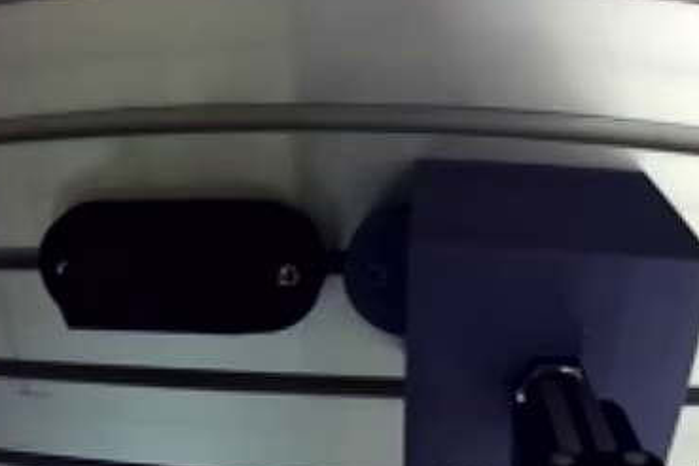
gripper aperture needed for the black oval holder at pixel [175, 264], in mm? 45
